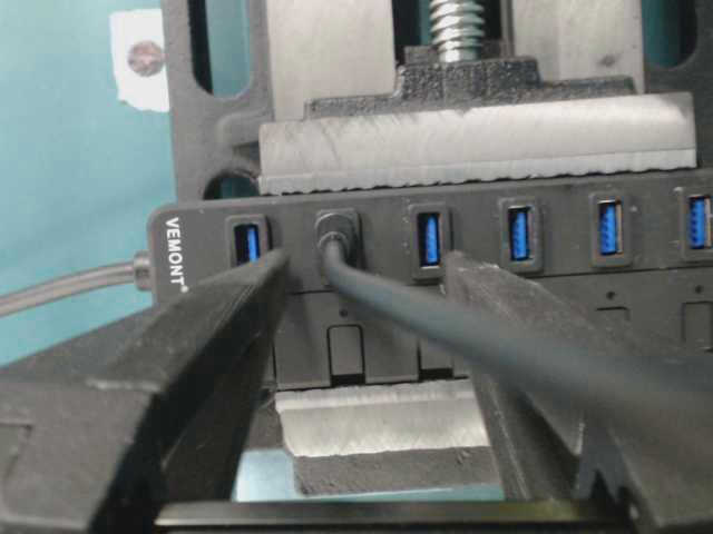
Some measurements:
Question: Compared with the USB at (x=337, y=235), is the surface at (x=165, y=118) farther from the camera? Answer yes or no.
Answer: yes

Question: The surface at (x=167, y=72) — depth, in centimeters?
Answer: It's 20.7cm away.

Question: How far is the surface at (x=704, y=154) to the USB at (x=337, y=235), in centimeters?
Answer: My estimate is 12.0cm.

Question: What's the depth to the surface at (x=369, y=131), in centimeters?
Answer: Approximately 16.5cm.

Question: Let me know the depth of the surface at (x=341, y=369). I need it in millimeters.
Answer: 167mm from the camera.

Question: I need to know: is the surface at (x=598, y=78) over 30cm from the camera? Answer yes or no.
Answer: no

